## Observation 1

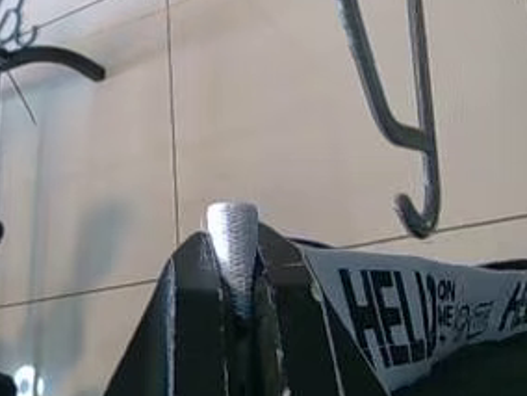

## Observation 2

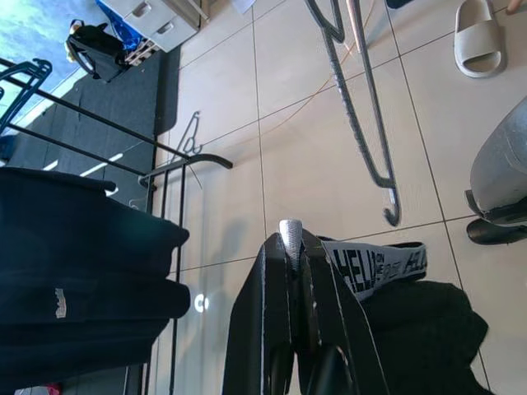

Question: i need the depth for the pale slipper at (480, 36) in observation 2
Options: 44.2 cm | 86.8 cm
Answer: 86.8 cm

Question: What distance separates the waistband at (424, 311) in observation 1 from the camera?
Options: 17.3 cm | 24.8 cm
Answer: 17.3 cm

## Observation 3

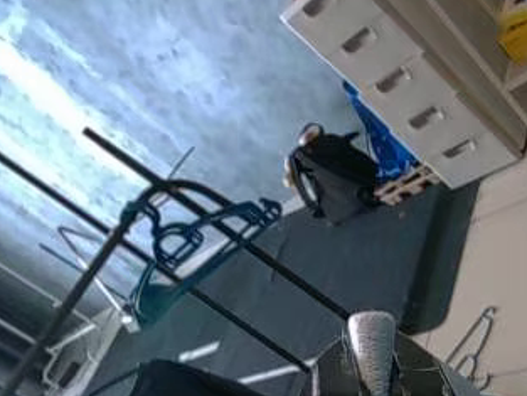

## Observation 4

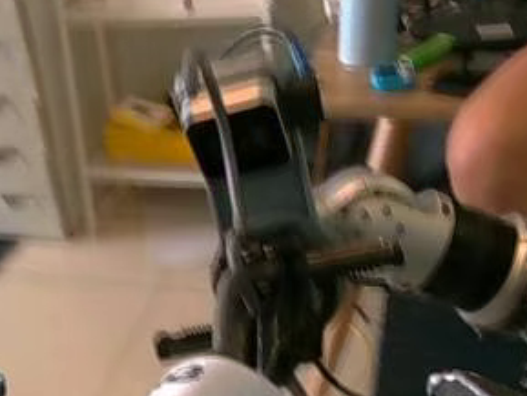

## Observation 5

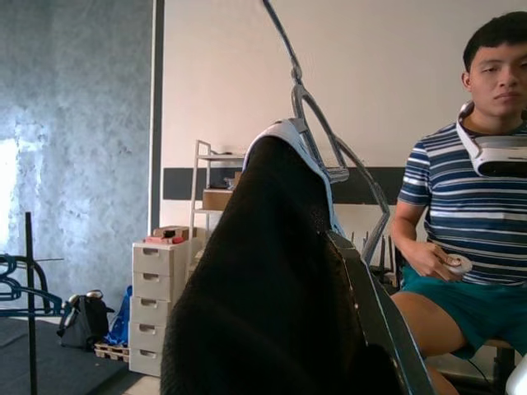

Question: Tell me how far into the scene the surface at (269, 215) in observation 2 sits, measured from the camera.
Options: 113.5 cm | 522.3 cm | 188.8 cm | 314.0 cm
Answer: 113.5 cm

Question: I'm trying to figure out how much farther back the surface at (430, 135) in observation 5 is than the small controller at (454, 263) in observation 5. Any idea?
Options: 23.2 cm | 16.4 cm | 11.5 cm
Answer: 23.2 cm

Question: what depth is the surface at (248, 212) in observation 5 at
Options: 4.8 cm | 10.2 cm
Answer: 10.2 cm

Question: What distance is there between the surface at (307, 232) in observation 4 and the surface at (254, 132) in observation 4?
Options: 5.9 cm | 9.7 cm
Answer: 5.9 cm

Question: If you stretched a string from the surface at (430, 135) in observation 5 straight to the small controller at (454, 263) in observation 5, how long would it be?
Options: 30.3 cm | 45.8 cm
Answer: 45.8 cm

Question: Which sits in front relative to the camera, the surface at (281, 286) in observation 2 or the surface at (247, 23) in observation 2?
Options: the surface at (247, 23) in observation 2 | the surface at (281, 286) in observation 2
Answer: the surface at (281, 286) in observation 2

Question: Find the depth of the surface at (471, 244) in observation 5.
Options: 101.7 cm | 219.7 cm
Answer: 101.7 cm

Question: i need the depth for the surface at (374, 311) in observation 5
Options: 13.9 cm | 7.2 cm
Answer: 7.2 cm

